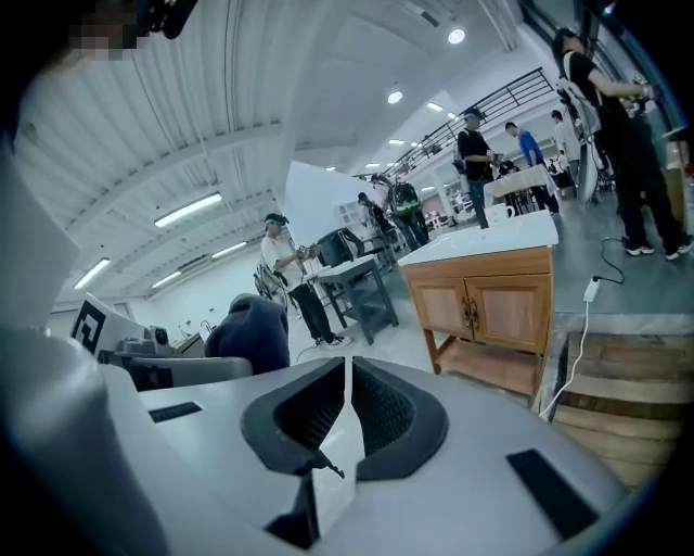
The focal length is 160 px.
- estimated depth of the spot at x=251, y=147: 5.7 feet.
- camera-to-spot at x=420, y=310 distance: 2.5 feet.
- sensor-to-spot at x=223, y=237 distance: 12.8 feet.
